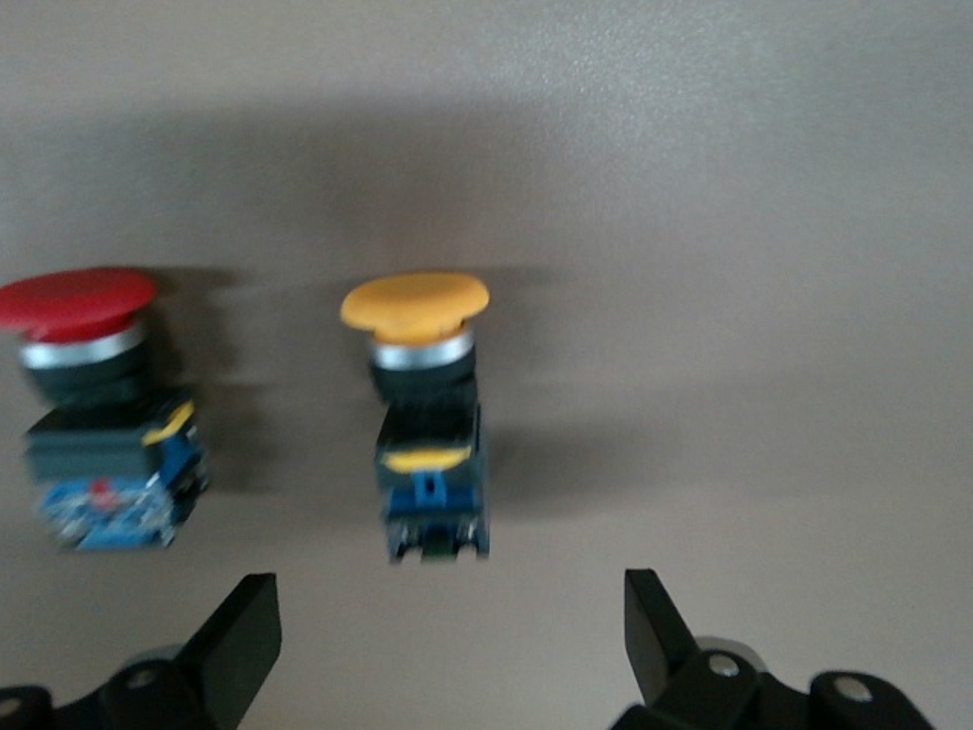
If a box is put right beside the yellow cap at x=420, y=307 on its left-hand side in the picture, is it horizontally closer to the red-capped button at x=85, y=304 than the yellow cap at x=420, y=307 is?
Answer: yes
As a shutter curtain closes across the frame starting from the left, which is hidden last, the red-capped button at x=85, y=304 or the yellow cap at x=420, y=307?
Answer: the yellow cap
